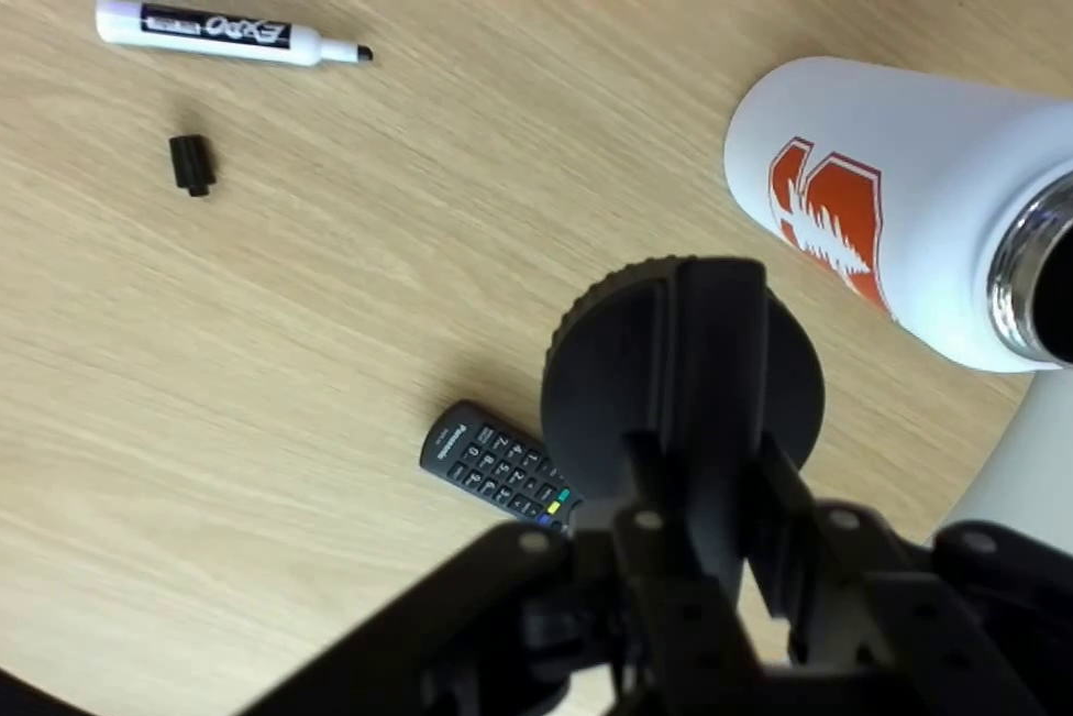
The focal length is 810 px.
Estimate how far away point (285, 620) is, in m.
0.53
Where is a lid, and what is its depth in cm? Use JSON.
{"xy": [599, 386], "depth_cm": 18.1}
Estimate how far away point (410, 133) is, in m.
0.41
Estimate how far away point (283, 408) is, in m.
0.46
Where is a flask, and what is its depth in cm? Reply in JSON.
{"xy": [939, 197], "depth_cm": 25.3}
